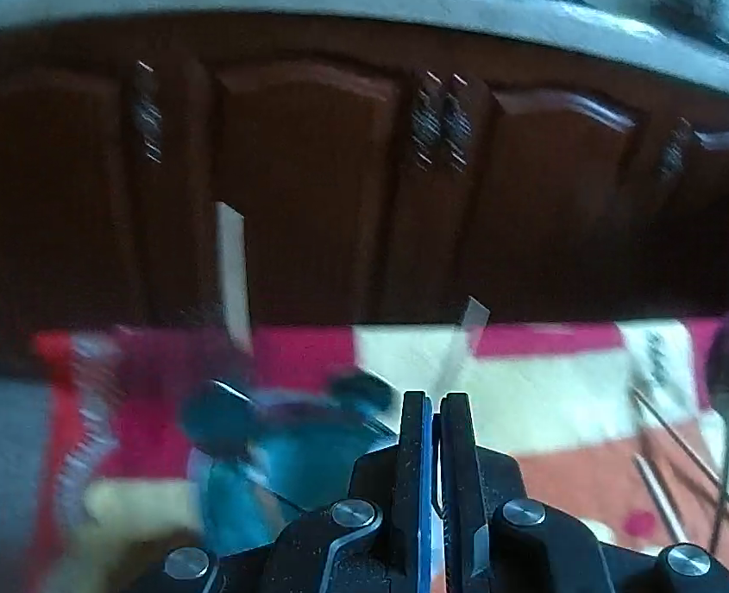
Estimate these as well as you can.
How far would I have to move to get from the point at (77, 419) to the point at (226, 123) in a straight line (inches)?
17.9
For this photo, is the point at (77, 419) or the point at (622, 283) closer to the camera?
point at (77, 419)
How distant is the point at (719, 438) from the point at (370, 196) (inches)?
22.9
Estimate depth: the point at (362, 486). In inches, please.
3.9
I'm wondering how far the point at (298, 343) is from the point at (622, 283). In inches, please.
30.8
